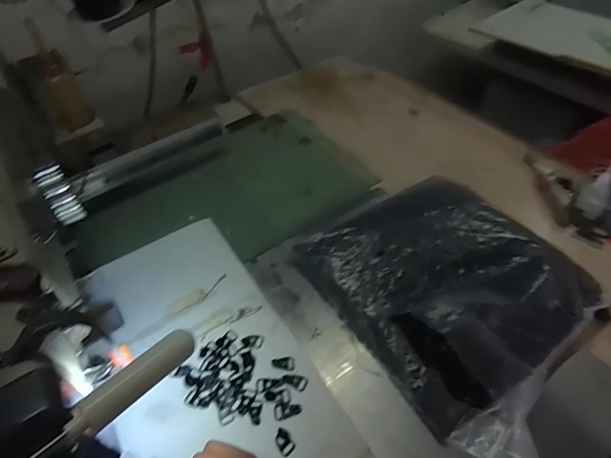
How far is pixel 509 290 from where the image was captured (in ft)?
1.58

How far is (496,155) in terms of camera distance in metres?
0.71

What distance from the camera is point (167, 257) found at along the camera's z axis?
22.44 inches

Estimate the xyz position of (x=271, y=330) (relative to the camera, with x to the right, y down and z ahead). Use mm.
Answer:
(-42, 122, 510)

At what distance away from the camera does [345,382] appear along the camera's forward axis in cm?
46.5

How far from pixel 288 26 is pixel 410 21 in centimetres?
51.4

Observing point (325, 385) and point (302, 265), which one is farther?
point (302, 265)

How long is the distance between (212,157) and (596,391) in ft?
1.98

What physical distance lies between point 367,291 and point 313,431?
160mm

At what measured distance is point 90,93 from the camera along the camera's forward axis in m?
0.98

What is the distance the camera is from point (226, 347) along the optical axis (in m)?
0.49

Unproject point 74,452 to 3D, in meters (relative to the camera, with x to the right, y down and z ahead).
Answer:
(-0.148, 0.143, 0.269)

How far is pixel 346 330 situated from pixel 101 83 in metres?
0.88

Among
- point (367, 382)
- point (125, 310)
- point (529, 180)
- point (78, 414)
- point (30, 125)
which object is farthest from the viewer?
point (529, 180)

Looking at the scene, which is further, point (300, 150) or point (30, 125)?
point (300, 150)

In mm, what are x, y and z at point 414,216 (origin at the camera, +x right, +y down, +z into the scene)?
(142, -17, 554)

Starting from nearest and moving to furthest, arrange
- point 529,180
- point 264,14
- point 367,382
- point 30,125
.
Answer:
point 367,382 → point 30,125 → point 529,180 → point 264,14

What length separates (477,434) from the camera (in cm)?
40.8

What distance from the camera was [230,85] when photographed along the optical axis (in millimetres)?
1260

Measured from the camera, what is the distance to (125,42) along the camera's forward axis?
1011mm

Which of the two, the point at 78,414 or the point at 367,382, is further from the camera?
the point at 367,382

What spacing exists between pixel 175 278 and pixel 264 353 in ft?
0.53

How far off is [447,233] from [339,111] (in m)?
0.39
